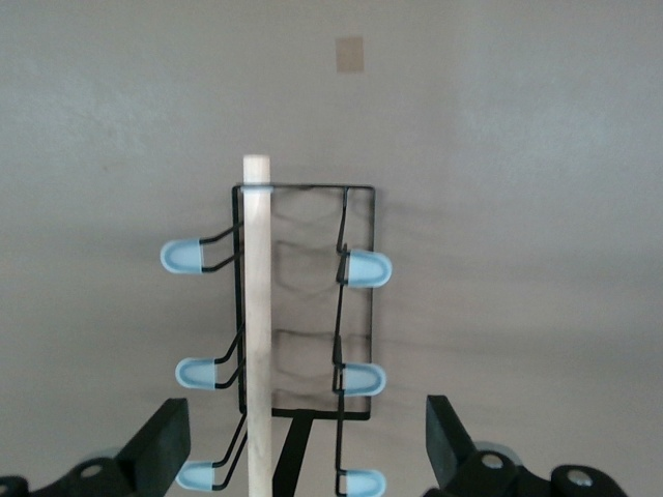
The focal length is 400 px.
[request] Tell me how far into the scene the rod at column 255, row 290 sits, measured from the camera. No need to be exact.
[reply] Estimated at 21 cm.
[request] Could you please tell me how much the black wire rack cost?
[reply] I'm afraid I can't tell the rack's price from the photo.
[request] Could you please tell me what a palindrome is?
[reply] A palindrome is a word or phrase that reads the same forwards and backwards, such as "level".
[request] How much distance separates the camera from pixel column 219, row 225? No need to be exact.
[reply] 38 cm.
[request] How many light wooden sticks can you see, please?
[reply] Just one.
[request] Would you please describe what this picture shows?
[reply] A black wire rack with light blue tips on its prongs stands on a plain pale surface beside a light wooden stick, with two dark gripper fingers at the bottom corners.
